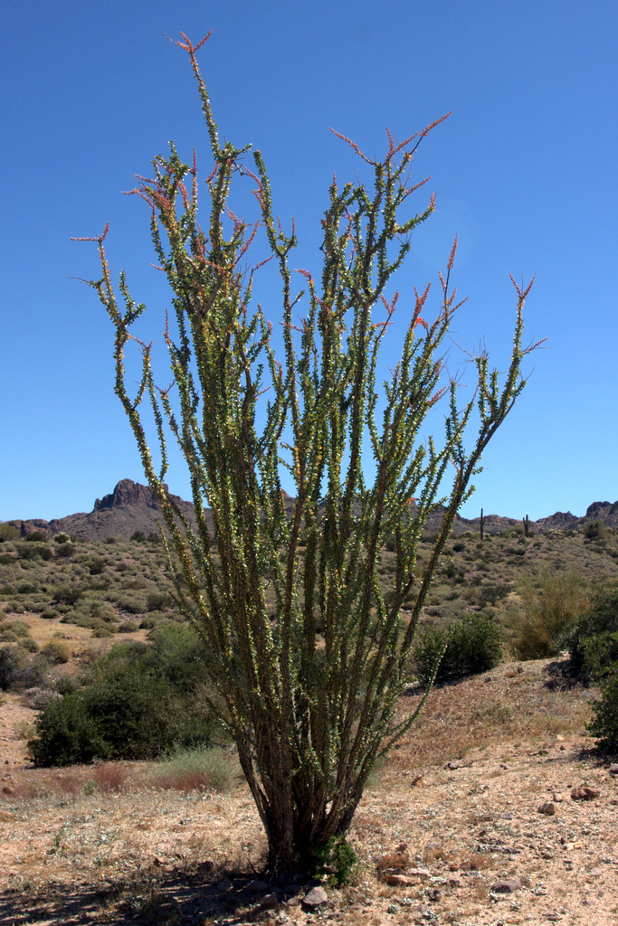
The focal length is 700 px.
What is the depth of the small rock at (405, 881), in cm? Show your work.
Opposite edges: (385, 879), (420, 880)
Real span: about 23.6 cm
Apparent span = sqrt((420 - 385)^2 + (880 - 879)^2) = 35 px
Depth = focal length * real span / apparent span = 700 * 23.6 / 35 = 472.0 cm
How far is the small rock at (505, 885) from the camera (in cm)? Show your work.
Opposite edges: (489, 888), (521, 884)
Real span: about 20.8 cm
Apparent span = sqrt((521 - 489)^2 + (888 - 884)^2) = 32 px
Depth = focal length * real span / apparent span = 700 * 20.8 / 32 = 455.0 cm
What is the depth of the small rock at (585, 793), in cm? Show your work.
Opposite edges: (570, 793), (600, 793)
Real span: about 27.0 cm
Apparent span = 600 - 570 = 30 px
Depth = focal length * real span / apparent span = 700 * 27.0 / 30 = 630.0 cm
